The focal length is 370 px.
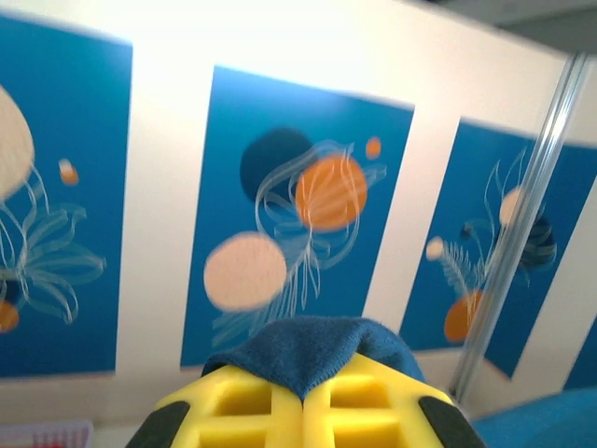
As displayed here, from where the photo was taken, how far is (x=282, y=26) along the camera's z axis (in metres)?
0.63

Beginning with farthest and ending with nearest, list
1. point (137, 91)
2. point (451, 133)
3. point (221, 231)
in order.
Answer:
point (451, 133)
point (221, 231)
point (137, 91)

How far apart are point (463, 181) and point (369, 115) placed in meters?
0.30

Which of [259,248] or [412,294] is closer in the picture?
[259,248]

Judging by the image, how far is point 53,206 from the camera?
0.60 metres

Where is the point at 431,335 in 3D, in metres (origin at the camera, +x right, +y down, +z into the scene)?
(0.363, 0.307, 1.001)

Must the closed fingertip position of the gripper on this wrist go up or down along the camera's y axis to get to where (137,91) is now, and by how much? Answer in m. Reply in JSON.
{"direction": "up", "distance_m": 0.248}

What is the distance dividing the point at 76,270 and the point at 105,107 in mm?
287

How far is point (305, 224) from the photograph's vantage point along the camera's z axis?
0.76m

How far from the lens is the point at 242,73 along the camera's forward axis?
24.82 inches

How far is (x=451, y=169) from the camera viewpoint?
84.4cm

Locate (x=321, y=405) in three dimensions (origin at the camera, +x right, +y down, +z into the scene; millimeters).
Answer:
(4, 31, 62)

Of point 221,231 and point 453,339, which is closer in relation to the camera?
point 221,231

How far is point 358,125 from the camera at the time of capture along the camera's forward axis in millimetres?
734

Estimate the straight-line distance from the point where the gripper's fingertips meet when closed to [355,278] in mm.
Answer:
776

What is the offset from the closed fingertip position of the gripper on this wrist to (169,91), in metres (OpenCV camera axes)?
(-0.216, -0.253, 0.508)

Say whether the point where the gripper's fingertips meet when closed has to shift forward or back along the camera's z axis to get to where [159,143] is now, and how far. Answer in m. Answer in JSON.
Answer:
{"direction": "forward", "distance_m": 0.529}

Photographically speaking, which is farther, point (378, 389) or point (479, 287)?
point (479, 287)

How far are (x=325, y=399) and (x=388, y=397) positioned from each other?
1.2 cm

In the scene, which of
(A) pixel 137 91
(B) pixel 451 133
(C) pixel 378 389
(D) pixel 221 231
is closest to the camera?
(C) pixel 378 389

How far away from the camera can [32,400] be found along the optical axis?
2.263 feet

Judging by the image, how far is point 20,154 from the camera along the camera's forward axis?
56.2cm

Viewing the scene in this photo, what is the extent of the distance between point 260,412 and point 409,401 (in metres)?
0.03

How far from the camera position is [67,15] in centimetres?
52.8

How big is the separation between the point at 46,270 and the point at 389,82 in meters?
0.72

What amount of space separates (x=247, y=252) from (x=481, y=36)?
667 millimetres

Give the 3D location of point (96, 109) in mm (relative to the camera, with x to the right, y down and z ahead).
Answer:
(-321, -180, 576)
